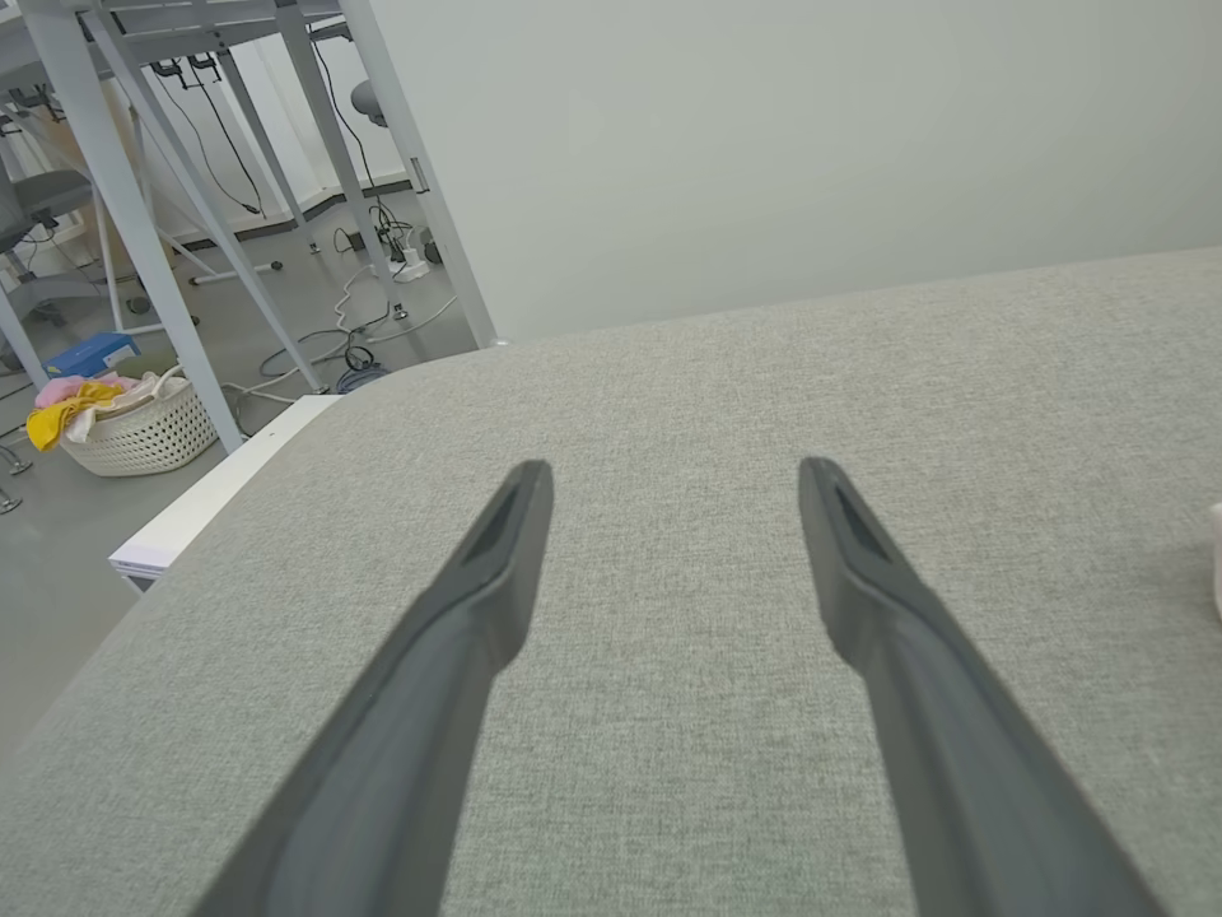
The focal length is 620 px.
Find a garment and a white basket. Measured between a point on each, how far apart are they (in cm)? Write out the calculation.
Garment: at (98, 392), depth ~ 119.4 cm
White basket: at (144, 441), depth ~ 114.3 cm
Gap in the image plane ~ 17.0 cm
Depth gap = 119.4 - 114.3 = 5.1 cm
Straight-line distance = sqrt(gap in the image plane**2 + depth gap**2) = sqrt(17.0**2 + 5.1**2) = 17.7 cm
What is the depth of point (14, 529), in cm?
121.6
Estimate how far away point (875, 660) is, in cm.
7.7
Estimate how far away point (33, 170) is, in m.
2.111
